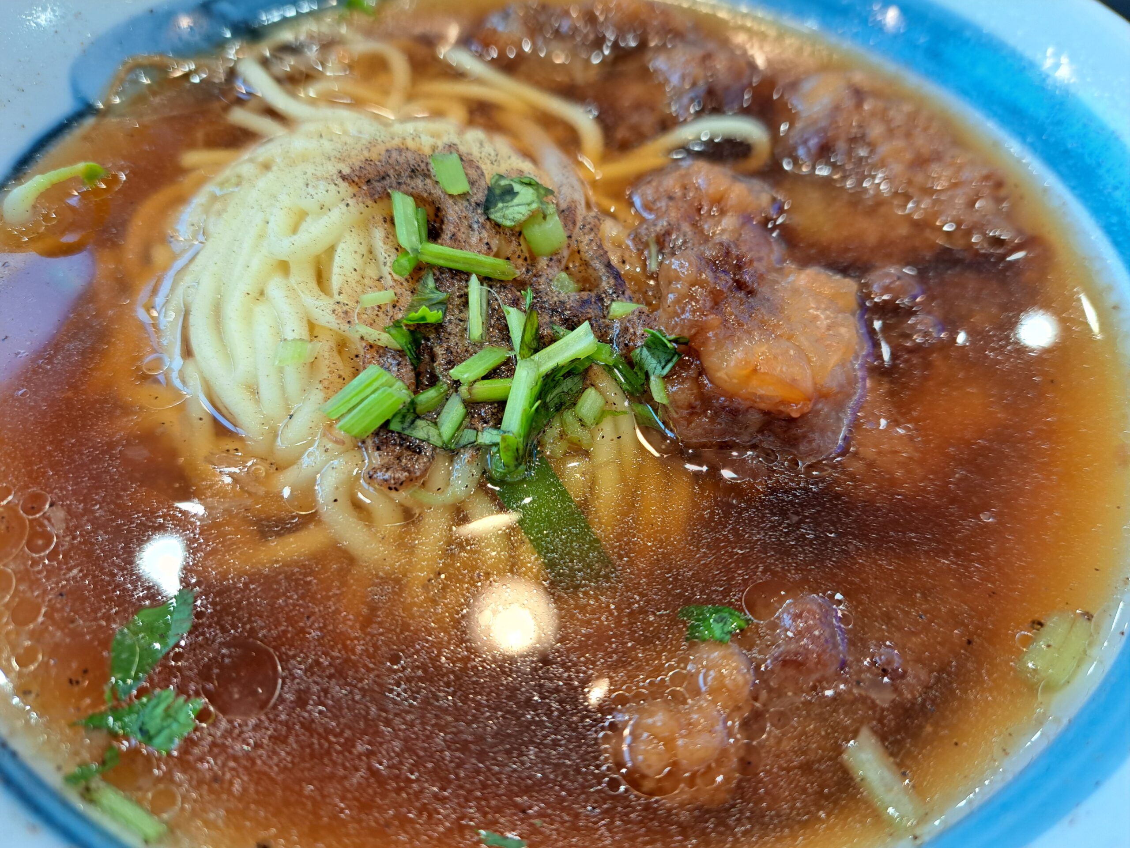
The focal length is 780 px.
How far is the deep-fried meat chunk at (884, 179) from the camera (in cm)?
14.0
